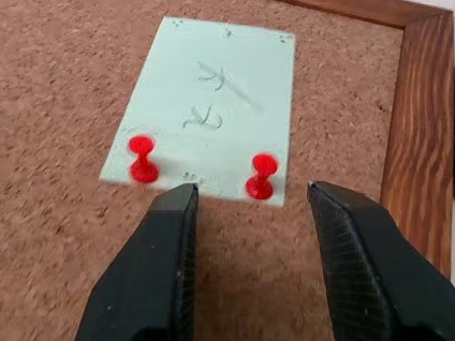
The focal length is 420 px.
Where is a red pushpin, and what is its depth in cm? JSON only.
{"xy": [258, 186], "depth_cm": 11.4}
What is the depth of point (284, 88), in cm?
14.0
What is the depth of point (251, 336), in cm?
9.2
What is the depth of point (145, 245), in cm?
7.2
